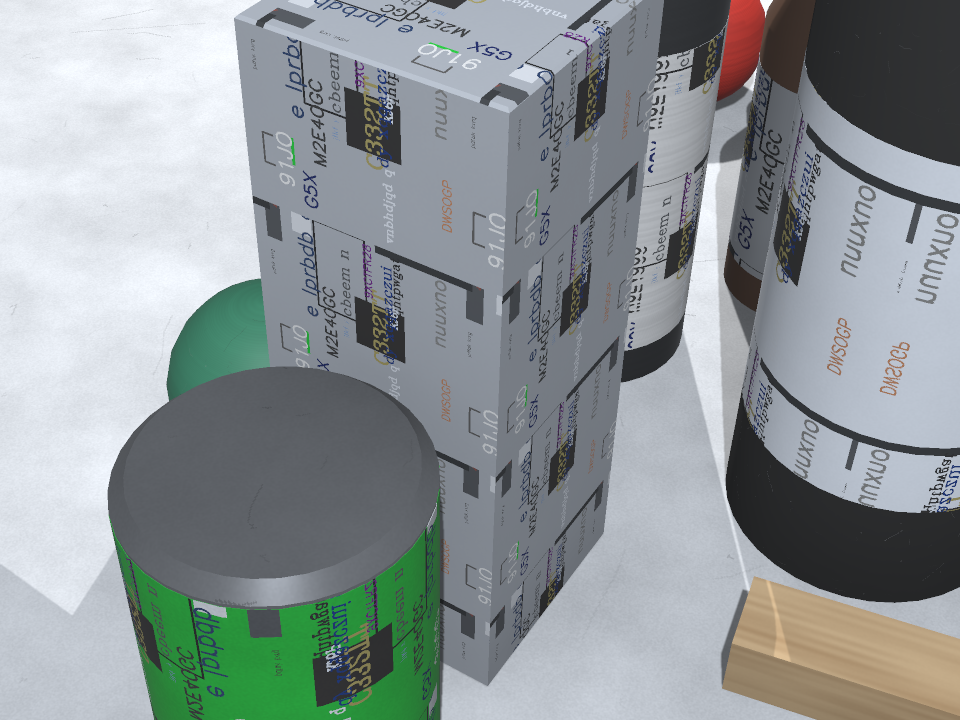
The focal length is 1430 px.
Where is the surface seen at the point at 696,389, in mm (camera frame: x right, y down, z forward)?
(76, 10, 504)

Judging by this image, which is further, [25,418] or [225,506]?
[25,418]

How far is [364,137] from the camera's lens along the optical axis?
1.013 ft

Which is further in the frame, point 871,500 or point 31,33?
point 31,33

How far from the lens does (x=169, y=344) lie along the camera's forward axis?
51.7 centimetres

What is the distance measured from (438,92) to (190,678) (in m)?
0.139

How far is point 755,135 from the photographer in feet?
1.644

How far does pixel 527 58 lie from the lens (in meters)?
0.297

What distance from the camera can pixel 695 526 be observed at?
455mm

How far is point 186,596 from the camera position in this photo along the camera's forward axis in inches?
11.68

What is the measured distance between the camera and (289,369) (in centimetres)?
34.3

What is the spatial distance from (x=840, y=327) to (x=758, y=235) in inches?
5.69

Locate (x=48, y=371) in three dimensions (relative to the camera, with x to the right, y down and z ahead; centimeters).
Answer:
(-15.2, 0.4, 50.5)

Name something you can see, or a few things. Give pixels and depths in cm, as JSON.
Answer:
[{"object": "box", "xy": [462, 255], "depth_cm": 31.3}]

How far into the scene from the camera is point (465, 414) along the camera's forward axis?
343 mm

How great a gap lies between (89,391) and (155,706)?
0.582ft

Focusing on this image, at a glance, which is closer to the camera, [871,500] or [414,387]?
[414,387]

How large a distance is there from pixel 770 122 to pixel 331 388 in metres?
0.221
